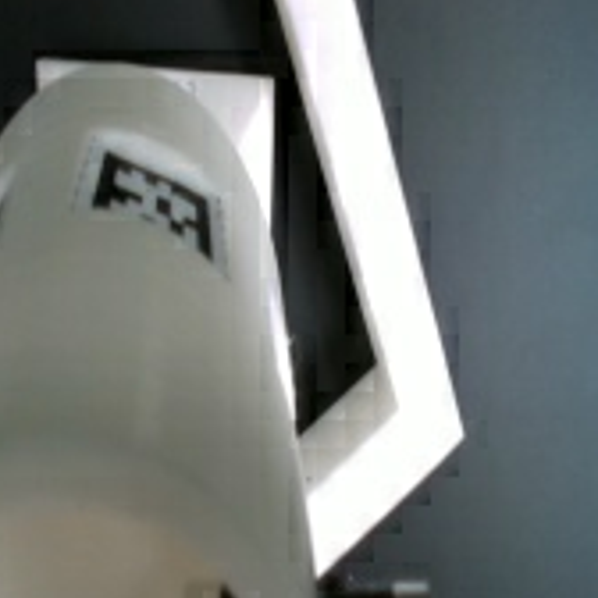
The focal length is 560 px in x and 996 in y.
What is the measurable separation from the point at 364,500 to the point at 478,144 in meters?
0.093

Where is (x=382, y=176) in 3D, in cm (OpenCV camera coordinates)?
(2.9, -2.4, 19.8)

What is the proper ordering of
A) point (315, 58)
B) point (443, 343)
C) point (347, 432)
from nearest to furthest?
point (315, 58), point (347, 432), point (443, 343)

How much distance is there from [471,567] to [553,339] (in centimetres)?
6.8

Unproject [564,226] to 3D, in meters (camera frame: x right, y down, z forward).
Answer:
(0.111, -0.017, 0.246)

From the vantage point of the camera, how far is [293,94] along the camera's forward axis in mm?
219

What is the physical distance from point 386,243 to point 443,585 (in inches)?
4.32

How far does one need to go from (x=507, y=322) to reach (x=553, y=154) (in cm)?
4.3

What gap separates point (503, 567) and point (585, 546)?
0.040 m

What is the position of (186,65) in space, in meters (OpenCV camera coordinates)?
(-0.042, -0.049, 0.211)

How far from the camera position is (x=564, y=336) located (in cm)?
25.3

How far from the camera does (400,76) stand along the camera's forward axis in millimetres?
225

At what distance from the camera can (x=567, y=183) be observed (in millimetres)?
243

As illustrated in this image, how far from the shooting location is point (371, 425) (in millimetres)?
216

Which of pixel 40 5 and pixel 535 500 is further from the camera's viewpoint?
pixel 535 500

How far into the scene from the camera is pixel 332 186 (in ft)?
0.661

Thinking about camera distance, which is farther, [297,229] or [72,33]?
[297,229]

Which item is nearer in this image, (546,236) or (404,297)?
(404,297)

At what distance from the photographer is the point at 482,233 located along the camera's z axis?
9.45 inches

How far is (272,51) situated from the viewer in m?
0.215

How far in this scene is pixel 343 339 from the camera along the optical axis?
0.237 metres

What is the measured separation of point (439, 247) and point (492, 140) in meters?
0.031

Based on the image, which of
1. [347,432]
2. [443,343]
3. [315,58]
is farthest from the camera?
[443,343]
